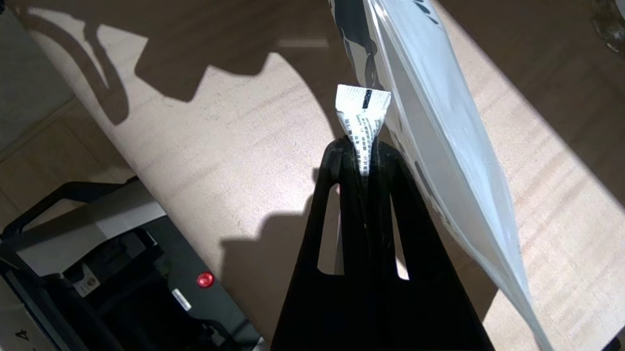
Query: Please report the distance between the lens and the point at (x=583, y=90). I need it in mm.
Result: 251
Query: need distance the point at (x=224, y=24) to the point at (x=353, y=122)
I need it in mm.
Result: 171
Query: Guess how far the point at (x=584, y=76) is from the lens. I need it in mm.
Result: 252
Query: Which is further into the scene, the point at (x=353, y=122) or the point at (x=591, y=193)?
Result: point at (x=591, y=193)
